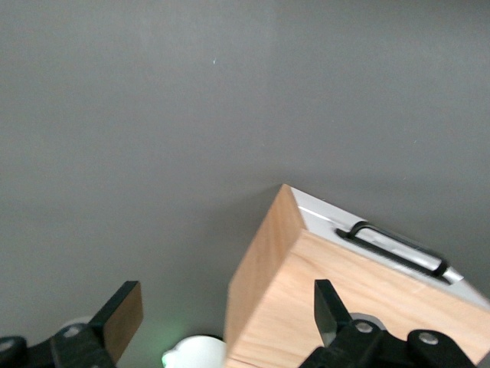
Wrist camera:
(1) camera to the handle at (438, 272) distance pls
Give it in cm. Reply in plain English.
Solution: Along the camera's viewing axis, the handle is 45.7 cm out.
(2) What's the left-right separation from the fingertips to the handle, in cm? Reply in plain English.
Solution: With respect to the gripper tips, the lateral displacement of the handle is 30.6 cm right.
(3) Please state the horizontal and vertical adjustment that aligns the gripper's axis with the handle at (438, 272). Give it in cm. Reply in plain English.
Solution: To line the gripper up with the handle at (438, 272) in its own frame, it should move 30.6 cm right and 9.5 cm down.
